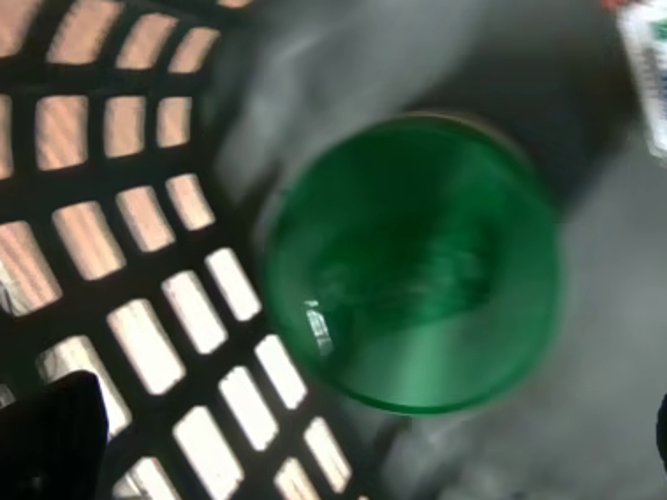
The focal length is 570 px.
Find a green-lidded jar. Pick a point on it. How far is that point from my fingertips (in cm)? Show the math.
Where the fingertips would meet: at (374, 404), depth ≈ 9.5 cm
Green-lidded jar: at (414, 263), depth ≈ 12.2 cm
Forward = object depth - fingertip depth = 12.2 - 9.5 = 2.7 cm
Right of the fingertips ≈ 0.8 cm
Down from the fingertips ≈ -2.1 cm
Distance = √(forward² + right² + down²) = √(2.7² + 0.8² + (-2.1)²) = 3.5 cm
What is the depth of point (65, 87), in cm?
14.5
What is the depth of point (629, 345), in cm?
20.1
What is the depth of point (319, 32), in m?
0.20
